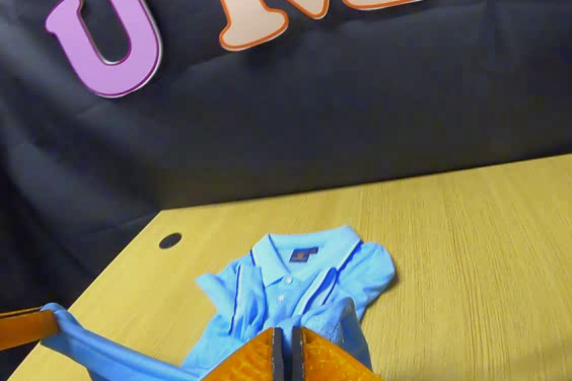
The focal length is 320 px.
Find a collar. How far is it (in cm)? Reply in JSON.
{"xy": [340, 238], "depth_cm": 45.8}
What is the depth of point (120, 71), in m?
0.513
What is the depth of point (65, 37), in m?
0.465
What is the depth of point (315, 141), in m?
0.550
